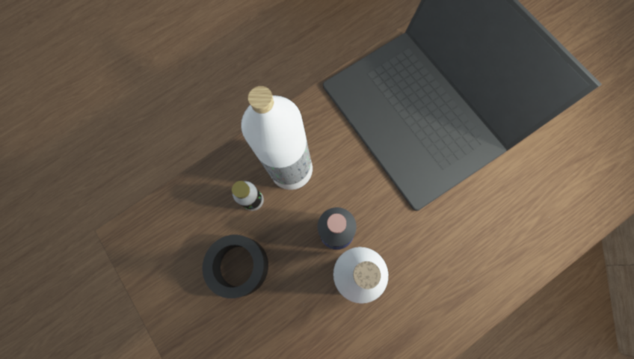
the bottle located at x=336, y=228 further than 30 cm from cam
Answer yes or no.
yes

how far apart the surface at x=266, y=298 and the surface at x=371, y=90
I'd say 47.7 cm.

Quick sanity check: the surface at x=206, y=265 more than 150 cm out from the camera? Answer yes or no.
no

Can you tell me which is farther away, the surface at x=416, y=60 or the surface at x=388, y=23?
Looks like the surface at x=388, y=23.

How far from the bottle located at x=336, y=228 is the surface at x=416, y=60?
It's about 43.8 cm.

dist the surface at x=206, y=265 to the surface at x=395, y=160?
41.7 cm

